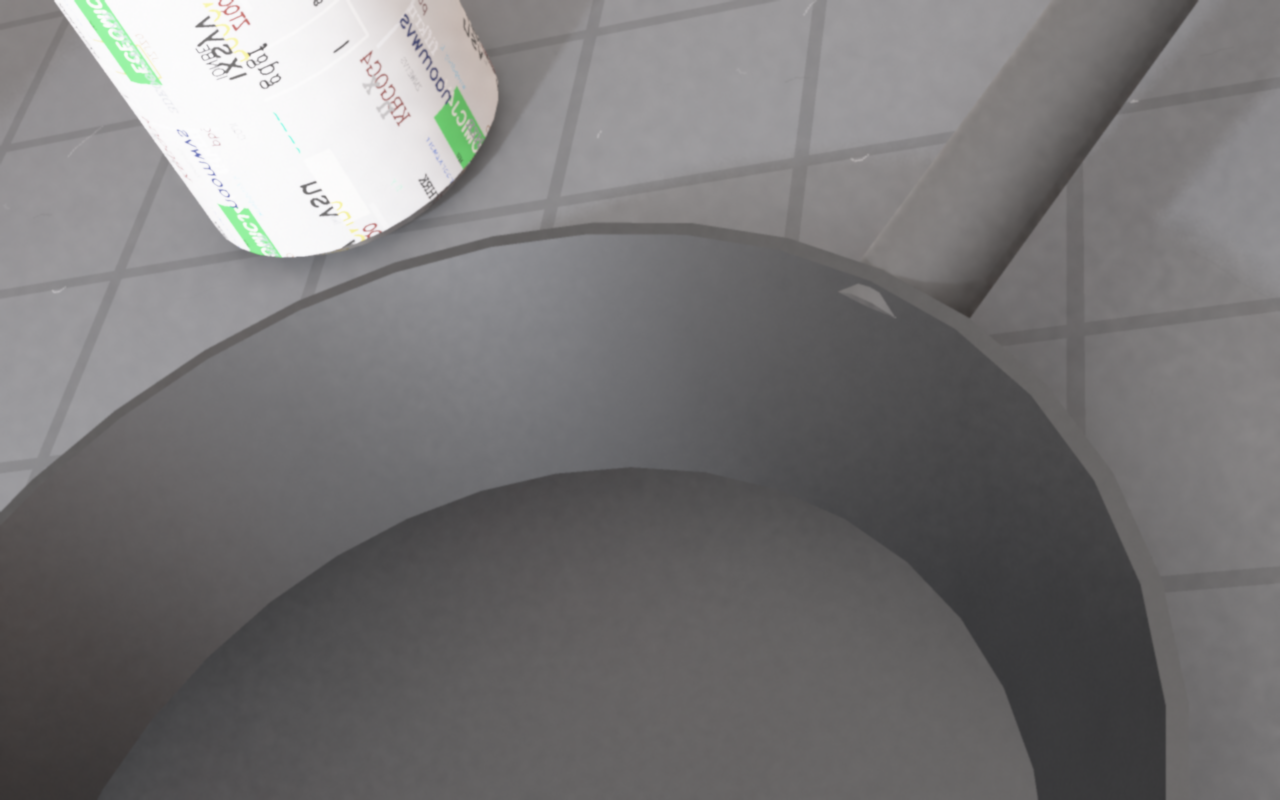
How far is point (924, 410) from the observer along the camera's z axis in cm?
33.2

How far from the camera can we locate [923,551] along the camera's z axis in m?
0.341

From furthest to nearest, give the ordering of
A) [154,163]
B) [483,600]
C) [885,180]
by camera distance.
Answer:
[154,163]
[885,180]
[483,600]

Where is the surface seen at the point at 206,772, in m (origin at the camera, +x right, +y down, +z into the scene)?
(-0.082, 0.071, 0.371)

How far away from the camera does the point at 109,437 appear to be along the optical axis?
0.382 metres

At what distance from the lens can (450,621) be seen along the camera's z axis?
37.4 cm

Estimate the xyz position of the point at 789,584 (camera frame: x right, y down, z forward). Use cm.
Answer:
(2.7, 3.3, 35.2)

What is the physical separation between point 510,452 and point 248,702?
0.230 ft

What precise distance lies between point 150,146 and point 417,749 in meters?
0.231

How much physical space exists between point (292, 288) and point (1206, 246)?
21.1cm

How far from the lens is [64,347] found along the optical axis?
480 millimetres

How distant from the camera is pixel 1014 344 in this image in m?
0.375

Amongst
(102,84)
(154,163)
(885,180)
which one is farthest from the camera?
(102,84)

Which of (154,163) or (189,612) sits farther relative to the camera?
(154,163)

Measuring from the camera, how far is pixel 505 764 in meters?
0.348

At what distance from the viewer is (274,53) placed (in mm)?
417

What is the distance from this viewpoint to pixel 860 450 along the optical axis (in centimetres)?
34.9

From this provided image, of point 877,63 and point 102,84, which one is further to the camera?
point 102,84

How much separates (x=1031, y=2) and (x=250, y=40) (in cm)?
17.2

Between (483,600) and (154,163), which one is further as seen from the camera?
(154,163)

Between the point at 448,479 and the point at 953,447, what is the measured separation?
112 millimetres

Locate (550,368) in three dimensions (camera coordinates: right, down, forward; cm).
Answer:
(-1.7, -0.6, 38.1)

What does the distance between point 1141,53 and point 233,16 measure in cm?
18.6
